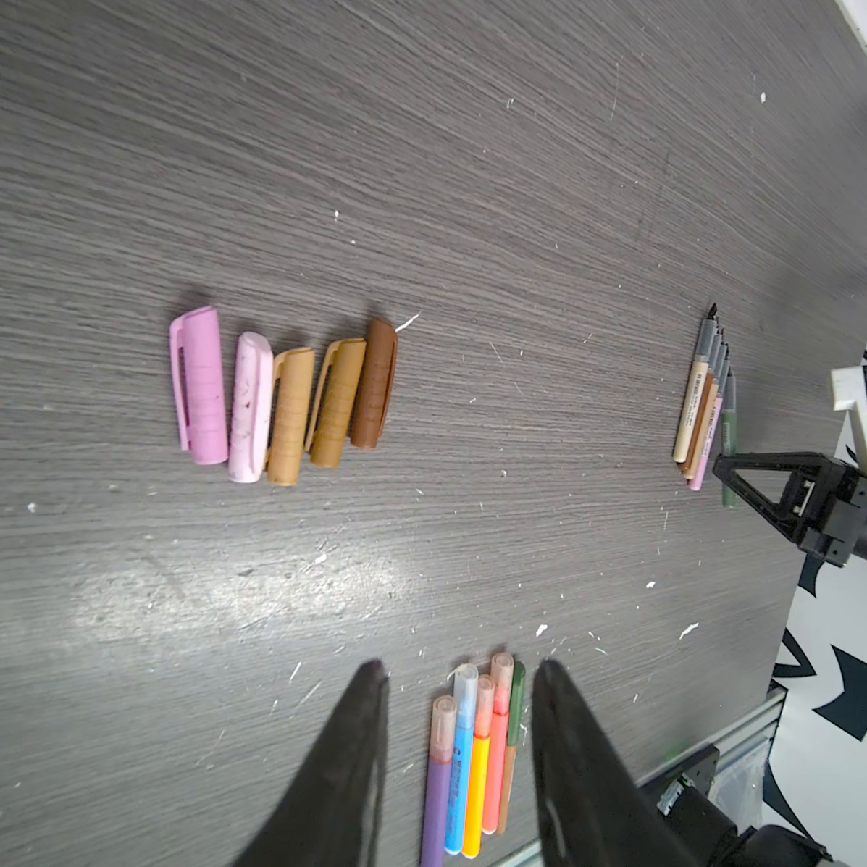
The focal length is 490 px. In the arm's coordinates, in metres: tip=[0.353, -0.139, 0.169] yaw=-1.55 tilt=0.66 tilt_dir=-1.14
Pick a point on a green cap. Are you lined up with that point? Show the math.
Green cap: pixel (518, 674)
Where the gripper would land if it went straight down: (259, 482)
Offset right in the image ~ 0.162 m
Offset up in the image ~ -0.169 m
Image right, in the arm's axes = (cos(yaw), sin(yaw)) = (cos(-1.55), sin(-1.55)) = (0.021, -1.000)
Image up, in the arm's axes = (-sin(yaw), cos(yaw)) = (1.000, 0.021)
Move = offset right * image right + offset up * image up = 0.162 * (0.021, -1.000) + (-0.169) * (1.000, 0.021) = (-0.166, -0.166) m
Goal = tip + move = (0.353, -0.139) + (-0.166, -0.166) = (0.187, -0.305) m
Distance to move = sqrt((-0.166)**2 + (-0.166)**2) = 0.235 m
Lined up (within 0.02 m)? 0.235 >= 0.02, so no
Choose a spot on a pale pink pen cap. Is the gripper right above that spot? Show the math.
Pale pink pen cap: pixel (446, 710)
Where the gripper would land if it went straight down: (259, 482)
Offset right in the image ~ 0.101 m
Offset up in the image ~ -0.165 m
Image right, in the arm's axes = (cos(yaw), sin(yaw)) = (cos(-1.55), sin(-1.55)) = (0.021, -1.000)
Image up, in the arm's axes = (-sin(yaw), cos(yaw)) = (1.000, 0.021)
Move = offset right * image right + offset up * image up = 0.101 * (0.021, -1.000) + (-0.165) * (1.000, 0.021) = (-0.163, -0.104) m
Goal = tip + move = (0.353, -0.139) + (-0.163, -0.104) = (0.190, -0.243) m
Distance to move = sqrt((-0.163)**2 + (-0.104)**2) = 0.193 m
Lined up (within 0.02 m)? 0.193 >= 0.02, so no
